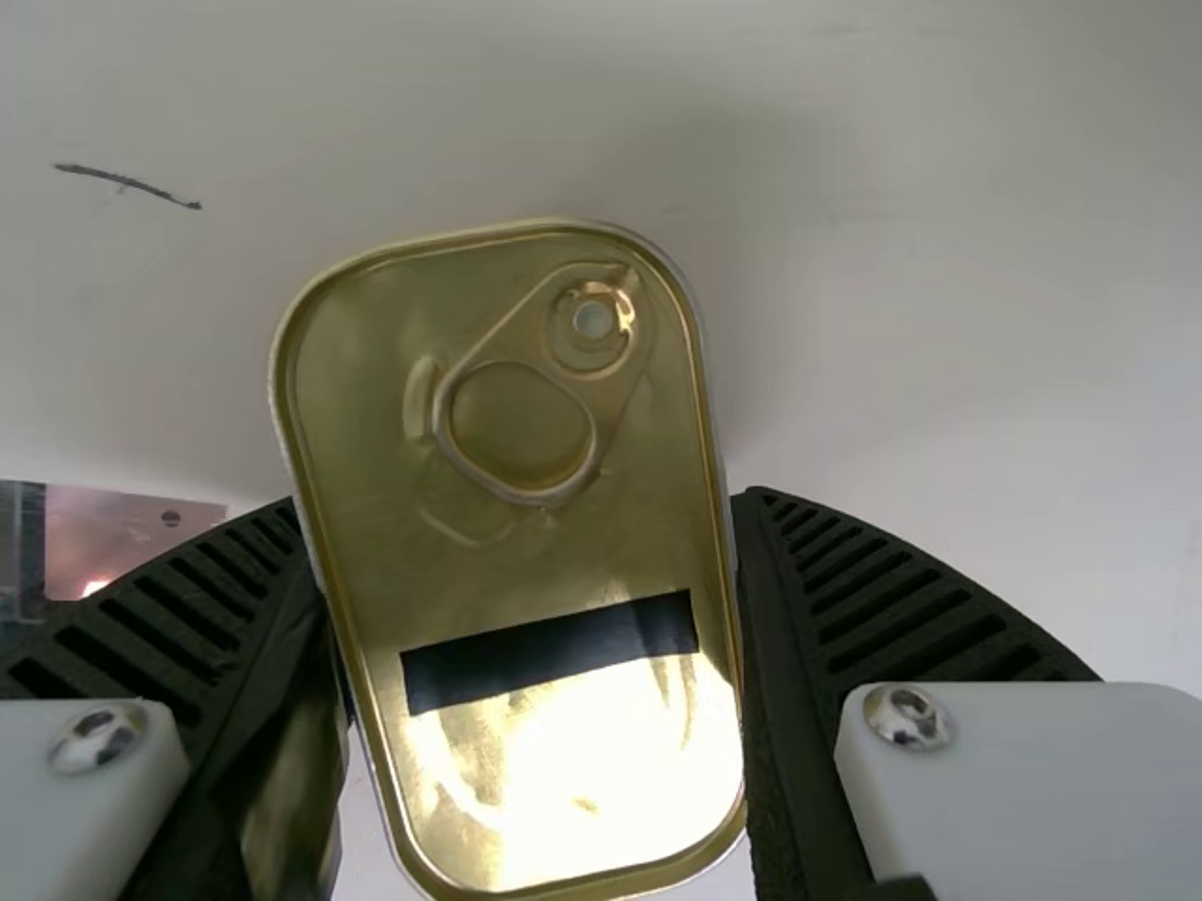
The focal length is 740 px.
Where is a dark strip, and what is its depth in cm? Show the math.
Location: (543, 652)
Opposite edges: (404, 684), (692, 619)
Span in pixels = sqrt((692 - 404)^2 + (684 - 619)^2) = 295 px
Real span ≈ 4.1 cm
Depth = focal length * real span / span in pixels = 740 * 4.1 / 295 = 10.3 cm
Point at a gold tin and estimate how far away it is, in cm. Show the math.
Location: (517, 562)
Opposite edges: (329, 600), (732, 535)
Span in pixels = sqrt((732 - 329)^2 + (600 - 535)^2) = 408 px
Real span ≈ 5.5 cm
Depth = focal length * real span / span in pixels = 740 * 5.5 / 408 = 10.0 cm
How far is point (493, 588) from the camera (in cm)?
9.9
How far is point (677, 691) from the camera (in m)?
0.10
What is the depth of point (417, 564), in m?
0.10
